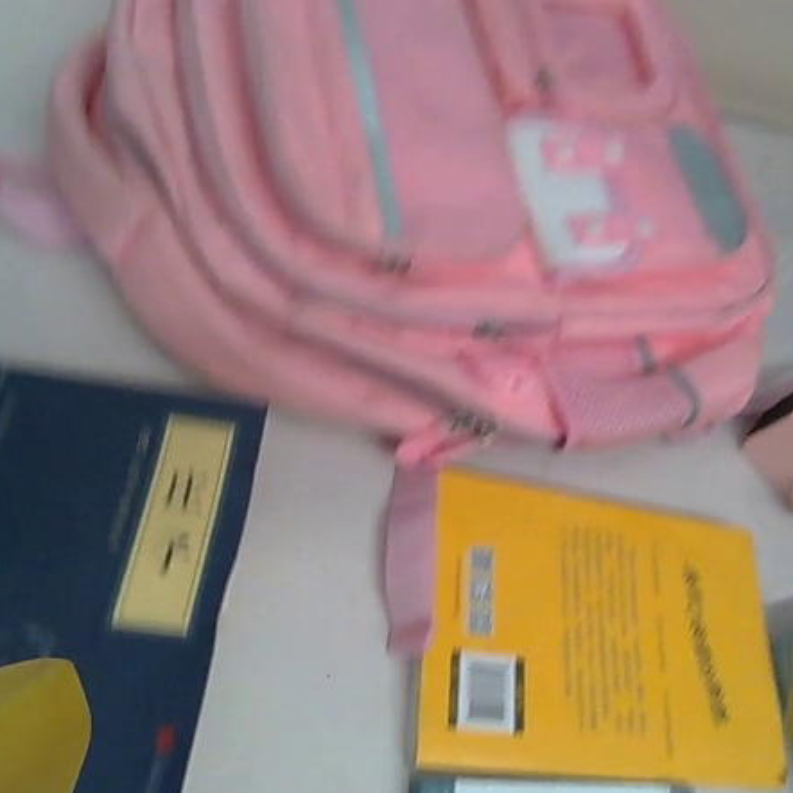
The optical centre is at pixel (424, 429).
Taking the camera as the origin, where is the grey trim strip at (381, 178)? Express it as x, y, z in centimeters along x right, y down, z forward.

-2.2, -12.8, 36.0

